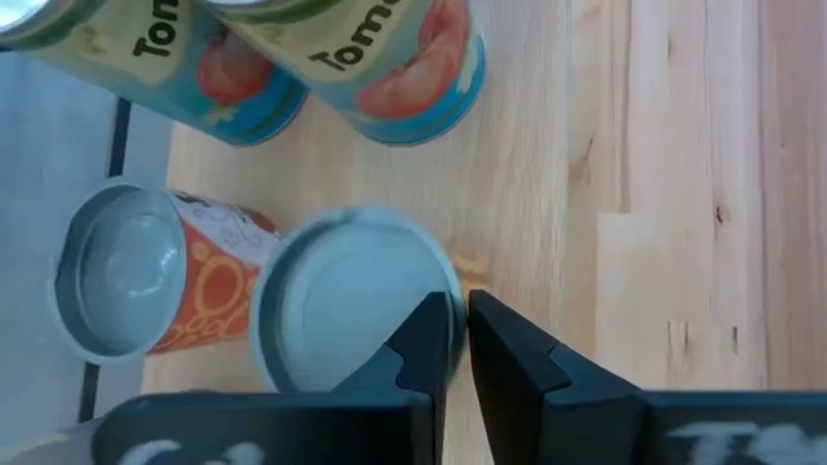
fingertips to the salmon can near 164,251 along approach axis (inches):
1.4
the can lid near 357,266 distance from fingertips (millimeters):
30
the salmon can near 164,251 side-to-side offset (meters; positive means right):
-0.097
